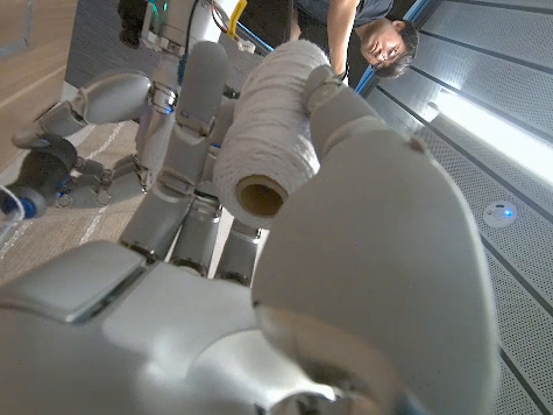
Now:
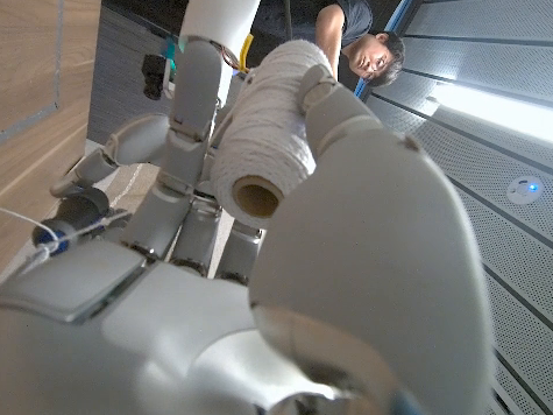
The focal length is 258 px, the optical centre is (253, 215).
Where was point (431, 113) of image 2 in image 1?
[430, 120]
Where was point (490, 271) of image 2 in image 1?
hidden
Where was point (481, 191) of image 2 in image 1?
hidden
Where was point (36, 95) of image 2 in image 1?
[1, 27]
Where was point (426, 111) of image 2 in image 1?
[426, 116]
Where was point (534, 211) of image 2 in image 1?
[506, 237]
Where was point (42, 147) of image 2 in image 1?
[7, 88]
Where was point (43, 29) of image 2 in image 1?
out of view
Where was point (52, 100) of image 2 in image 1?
[22, 36]
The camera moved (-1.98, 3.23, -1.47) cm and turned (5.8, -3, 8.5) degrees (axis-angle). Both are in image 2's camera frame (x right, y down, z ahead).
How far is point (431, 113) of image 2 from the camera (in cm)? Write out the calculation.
Match in image 1: (430, 120)
Lens distortion: small, but non-square pixels can throw off triangulation
Estimated depth ~ 128.4 cm
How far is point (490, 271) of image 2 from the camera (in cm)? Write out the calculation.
Match in image 1: hidden, so can't triangulate
Estimated depth ~ 94.5 cm
